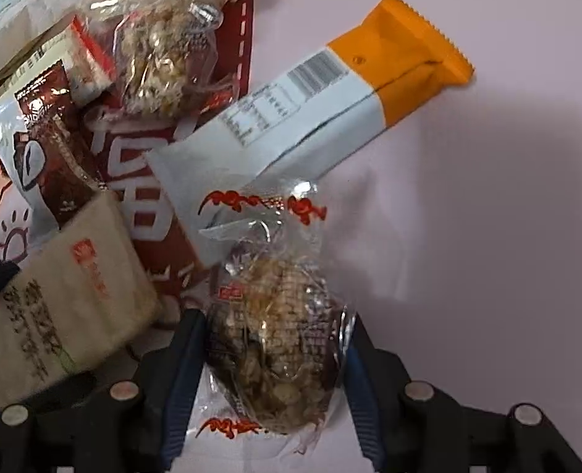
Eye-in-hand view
Between pixel (268, 392) and pixel (501, 168), the lens is nearest to pixel (268, 392).
Pixel (48, 230) appears at a camera distance of 15 cm.
The front-to-back separation from pixel (222, 149) back to pixel (114, 106) is 3 cm.
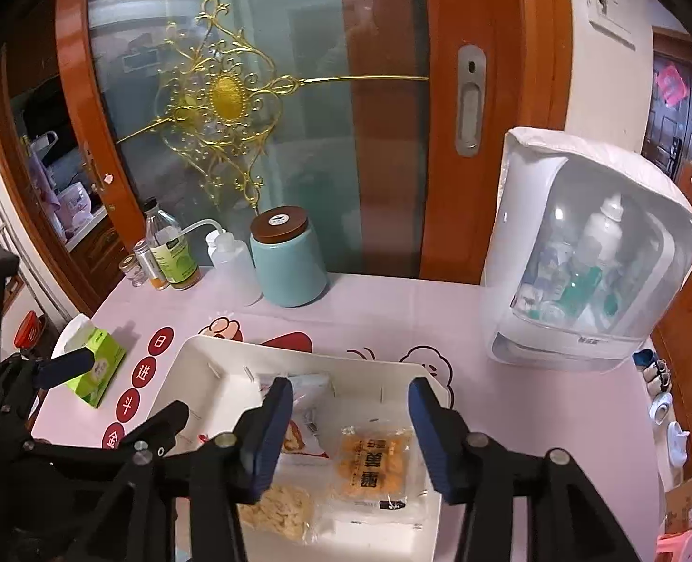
Between pixel (549, 116) and pixel (128, 229), the lens is nearest to pixel (549, 116).
Pixel (503, 230) appears at a camera distance of 30 cm.
The front-to-back separation from pixel (339, 446) back to pixel (495, 396) is 5 cm.
